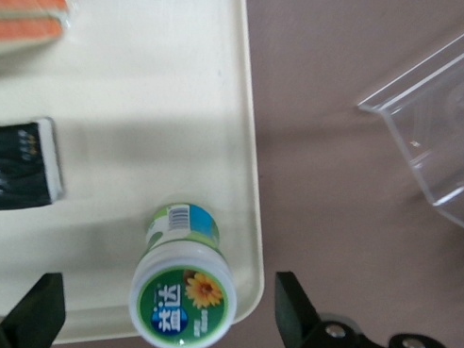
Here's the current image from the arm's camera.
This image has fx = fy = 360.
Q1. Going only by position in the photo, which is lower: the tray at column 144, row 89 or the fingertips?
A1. The fingertips are lower in the photo.

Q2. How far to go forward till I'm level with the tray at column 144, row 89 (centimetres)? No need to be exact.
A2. 10 cm more.

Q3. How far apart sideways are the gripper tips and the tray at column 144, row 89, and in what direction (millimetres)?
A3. Just about 24 mm left.

